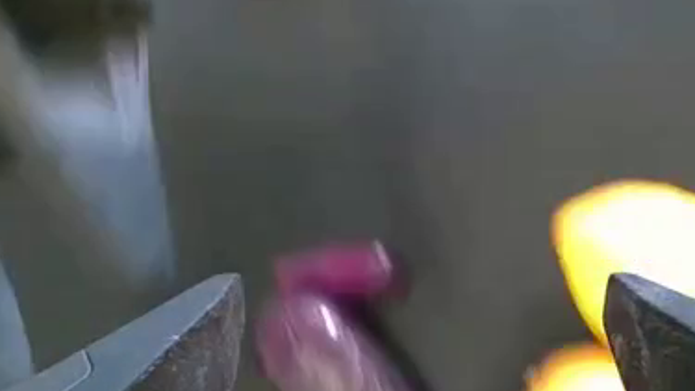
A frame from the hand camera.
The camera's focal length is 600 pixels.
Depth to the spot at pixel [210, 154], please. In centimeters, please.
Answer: 33.1
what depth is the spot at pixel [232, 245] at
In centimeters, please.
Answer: 30.8
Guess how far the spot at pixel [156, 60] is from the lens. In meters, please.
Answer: 0.371
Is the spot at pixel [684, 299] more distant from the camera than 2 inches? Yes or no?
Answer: yes
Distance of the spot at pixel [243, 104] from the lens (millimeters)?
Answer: 331
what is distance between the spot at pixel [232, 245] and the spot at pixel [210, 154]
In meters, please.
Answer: 0.055
